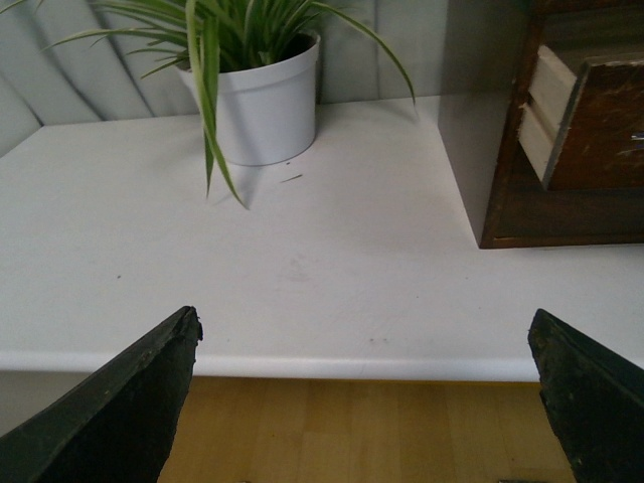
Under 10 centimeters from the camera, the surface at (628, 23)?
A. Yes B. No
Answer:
B.
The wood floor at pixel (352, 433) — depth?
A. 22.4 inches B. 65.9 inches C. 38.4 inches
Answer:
C.
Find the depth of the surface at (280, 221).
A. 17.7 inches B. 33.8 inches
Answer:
A.
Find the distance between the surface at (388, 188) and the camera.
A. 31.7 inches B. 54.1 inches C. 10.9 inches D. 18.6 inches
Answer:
D.
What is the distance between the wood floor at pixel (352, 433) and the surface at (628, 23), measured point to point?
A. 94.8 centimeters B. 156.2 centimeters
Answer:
A.
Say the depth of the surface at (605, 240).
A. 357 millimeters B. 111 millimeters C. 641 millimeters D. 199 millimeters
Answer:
A.
